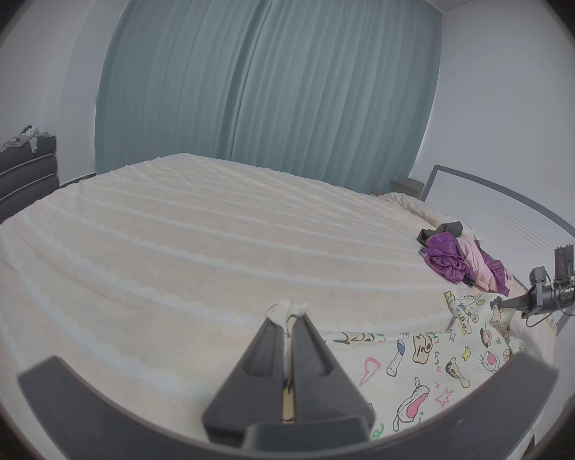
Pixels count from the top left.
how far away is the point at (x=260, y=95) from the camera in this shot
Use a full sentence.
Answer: Relative to the camera, the point at (x=260, y=95) sits at a depth of 103.6 cm.
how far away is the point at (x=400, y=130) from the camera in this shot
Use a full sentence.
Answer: Relative to the camera, the point at (x=400, y=130) sits at a depth of 125.8 cm.
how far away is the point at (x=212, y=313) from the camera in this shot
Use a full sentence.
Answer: Relative to the camera, the point at (x=212, y=313) sits at a depth of 15.4 cm.
